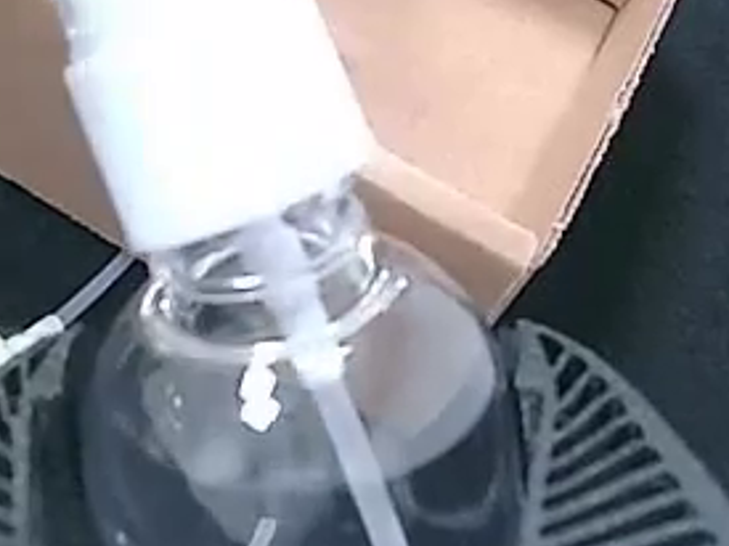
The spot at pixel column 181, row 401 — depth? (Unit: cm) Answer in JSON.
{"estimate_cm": 10.7}
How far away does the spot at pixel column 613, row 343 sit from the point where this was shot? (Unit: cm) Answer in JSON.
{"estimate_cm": 25.0}
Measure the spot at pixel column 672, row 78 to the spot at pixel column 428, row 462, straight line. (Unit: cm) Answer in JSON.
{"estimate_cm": 21.8}
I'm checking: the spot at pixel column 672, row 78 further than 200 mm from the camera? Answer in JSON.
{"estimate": true}
